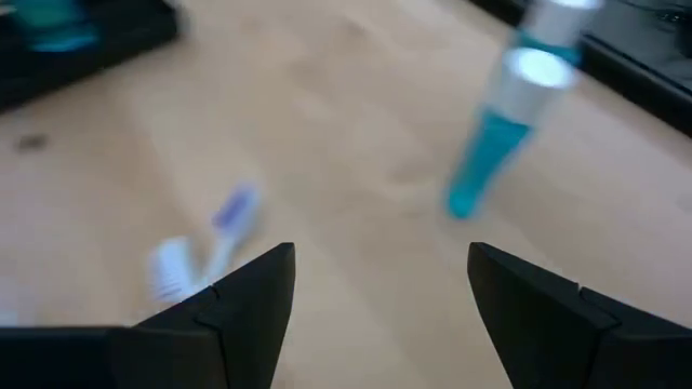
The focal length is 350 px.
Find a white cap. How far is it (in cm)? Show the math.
Location: (536, 75)
Opposite edges: (521, 122), (543, 52)
Apparent span = √((543 - 521)² + (122 - 52)²) = 73 px
Physical span ≈ 2.8 cm
Distance from the camera = focal length × physical span / apparent span = 350 × 2.8 / 73 = 13.4 cm
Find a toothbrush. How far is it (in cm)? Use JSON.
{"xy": [176, 285], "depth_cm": 16.0}
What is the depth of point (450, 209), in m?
0.199
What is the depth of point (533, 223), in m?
0.197
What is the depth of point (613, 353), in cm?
5.5
